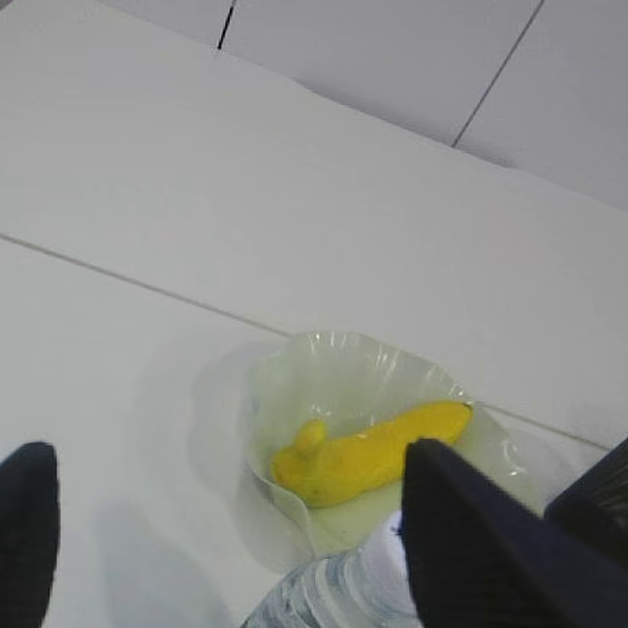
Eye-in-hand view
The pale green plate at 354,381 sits 42 cm from the gripper's fingertips.
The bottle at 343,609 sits 16 cm from the gripper's fingertips.
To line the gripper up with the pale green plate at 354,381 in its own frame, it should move 10 cm to the right and 17 cm down.
